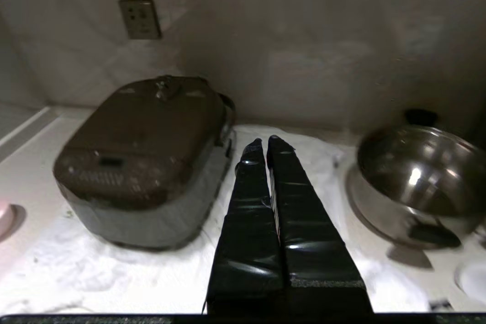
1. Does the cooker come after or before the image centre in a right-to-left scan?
after
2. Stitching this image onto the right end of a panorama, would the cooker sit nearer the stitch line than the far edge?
yes
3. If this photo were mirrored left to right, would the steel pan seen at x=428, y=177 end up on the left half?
yes
